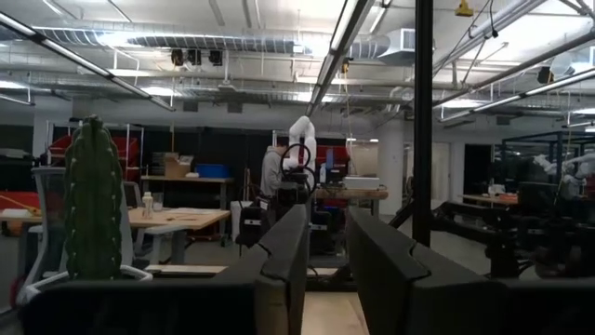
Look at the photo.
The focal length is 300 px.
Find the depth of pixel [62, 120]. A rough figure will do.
188 in
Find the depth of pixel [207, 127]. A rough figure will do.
191 in
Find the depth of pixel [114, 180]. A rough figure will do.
16 in
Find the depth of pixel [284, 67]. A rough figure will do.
171 in
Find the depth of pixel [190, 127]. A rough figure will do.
190 in
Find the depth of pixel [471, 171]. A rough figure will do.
189 in
